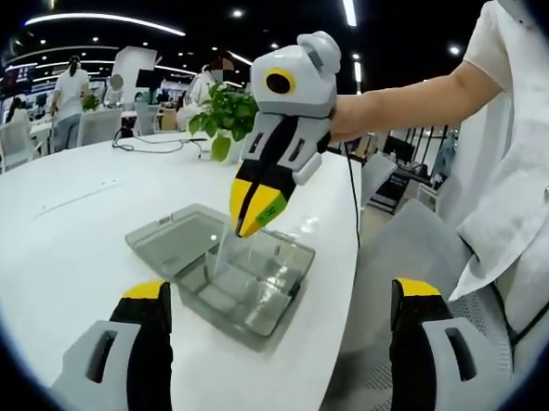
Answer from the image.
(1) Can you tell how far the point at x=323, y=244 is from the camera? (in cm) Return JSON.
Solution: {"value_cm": 37.6}
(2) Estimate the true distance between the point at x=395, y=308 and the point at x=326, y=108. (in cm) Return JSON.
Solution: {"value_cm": 16.2}
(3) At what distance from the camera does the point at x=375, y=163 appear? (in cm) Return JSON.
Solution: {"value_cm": 125.3}
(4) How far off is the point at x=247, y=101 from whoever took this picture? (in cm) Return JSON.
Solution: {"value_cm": 61.2}
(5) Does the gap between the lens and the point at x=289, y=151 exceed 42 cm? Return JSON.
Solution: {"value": false}
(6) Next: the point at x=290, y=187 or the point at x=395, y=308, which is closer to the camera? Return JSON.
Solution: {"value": "point at x=395, y=308"}
